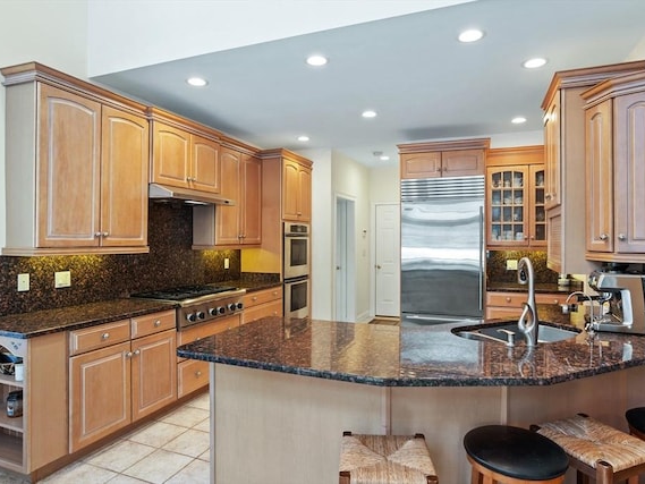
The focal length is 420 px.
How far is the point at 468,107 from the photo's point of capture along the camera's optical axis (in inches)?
149

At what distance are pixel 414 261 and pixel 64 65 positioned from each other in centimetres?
358

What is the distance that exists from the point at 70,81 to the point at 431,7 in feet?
7.37

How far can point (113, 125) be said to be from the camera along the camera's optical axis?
9.89ft

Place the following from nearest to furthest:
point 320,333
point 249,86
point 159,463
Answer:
point 320,333, point 159,463, point 249,86

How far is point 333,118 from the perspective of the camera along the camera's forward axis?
4137mm

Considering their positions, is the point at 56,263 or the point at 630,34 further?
the point at 56,263

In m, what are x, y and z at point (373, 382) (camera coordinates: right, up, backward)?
(0.19, -0.51, -1.53)

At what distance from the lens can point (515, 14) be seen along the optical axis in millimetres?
2240

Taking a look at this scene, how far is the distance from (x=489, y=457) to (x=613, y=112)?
195cm

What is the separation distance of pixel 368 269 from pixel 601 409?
5.27m

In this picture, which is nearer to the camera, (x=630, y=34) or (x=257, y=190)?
(x=630, y=34)

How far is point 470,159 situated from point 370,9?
2556mm

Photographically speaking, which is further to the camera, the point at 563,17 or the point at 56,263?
the point at 56,263

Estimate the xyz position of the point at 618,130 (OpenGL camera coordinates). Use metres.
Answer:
(1.61, 0.60, -2.28)

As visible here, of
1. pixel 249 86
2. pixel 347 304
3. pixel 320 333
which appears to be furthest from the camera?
pixel 347 304

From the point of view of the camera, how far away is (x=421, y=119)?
416 cm

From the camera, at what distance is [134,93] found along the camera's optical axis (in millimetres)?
3480

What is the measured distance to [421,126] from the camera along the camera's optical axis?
4.40m

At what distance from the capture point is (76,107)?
2.74m

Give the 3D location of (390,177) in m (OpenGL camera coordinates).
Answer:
(1.17, 1.11, -7.18)

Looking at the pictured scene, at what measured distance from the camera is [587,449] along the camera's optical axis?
158 centimetres

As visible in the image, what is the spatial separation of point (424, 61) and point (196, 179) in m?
2.19
